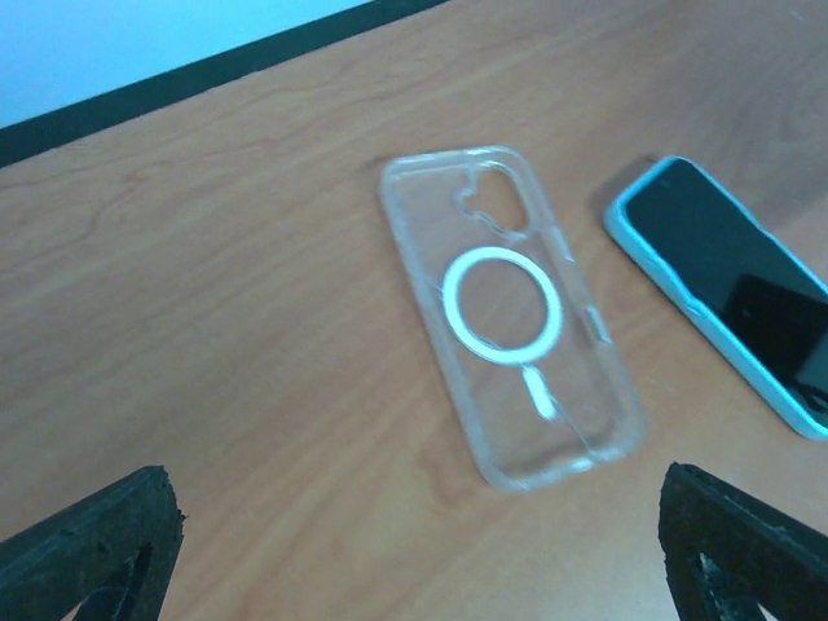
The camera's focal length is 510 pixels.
### In the photo, does the light blue case near 703,317 sit to the right or to the left of the fingertips?
right

### Is the gripper to the left or right of the phone near 757,303 in the image?
left

### would the gripper's fingertips end up short of the light blue case near 703,317 after going 9 in forward? (Y/N)
N

